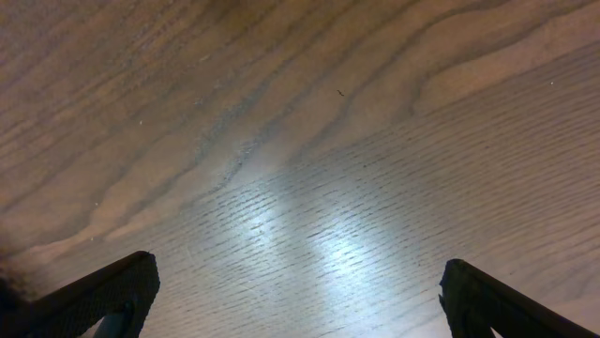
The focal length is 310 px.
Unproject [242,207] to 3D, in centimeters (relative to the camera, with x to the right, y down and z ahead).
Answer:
(-3.6, 2.6, 20.0)

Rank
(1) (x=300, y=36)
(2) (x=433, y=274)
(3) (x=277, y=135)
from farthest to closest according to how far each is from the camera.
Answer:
(2) (x=433, y=274)
(3) (x=277, y=135)
(1) (x=300, y=36)

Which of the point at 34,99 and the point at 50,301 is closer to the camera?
the point at 50,301

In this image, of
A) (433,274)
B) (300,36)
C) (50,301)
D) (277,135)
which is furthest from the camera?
(433,274)

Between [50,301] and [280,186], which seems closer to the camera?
[50,301]

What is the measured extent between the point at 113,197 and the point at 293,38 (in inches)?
6.08

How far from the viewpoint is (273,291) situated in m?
0.23

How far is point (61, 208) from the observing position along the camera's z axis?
206 mm

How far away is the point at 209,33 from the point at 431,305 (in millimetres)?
239

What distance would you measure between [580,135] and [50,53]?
0.993 feet

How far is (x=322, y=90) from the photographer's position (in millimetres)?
169

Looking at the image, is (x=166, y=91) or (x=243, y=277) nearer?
(x=166, y=91)

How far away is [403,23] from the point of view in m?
0.15

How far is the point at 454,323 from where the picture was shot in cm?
8.9

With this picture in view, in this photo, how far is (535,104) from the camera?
0.550 feet

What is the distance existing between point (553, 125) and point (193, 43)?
8.12 inches

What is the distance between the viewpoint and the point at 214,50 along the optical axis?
0.532ft

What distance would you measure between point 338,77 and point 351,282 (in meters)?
0.14

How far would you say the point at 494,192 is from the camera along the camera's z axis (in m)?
0.19

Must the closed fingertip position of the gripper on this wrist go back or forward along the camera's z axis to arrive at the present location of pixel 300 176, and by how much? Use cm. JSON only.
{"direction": "forward", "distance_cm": 9.5}

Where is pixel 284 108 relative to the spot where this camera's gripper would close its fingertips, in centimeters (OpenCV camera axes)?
(-0.7, -6.9, 7.9)

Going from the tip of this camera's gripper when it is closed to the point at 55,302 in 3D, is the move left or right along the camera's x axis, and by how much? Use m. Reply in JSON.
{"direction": "left", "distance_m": 0.051}

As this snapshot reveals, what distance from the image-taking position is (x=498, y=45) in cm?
15.7

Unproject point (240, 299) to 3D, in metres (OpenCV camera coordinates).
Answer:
(-0.044, 0.101, 0.232)

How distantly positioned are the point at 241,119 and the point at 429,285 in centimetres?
17.8

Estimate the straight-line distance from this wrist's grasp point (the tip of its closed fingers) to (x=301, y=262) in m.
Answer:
0.13

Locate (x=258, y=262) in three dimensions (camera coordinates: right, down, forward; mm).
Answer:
(-28, 68, 217)
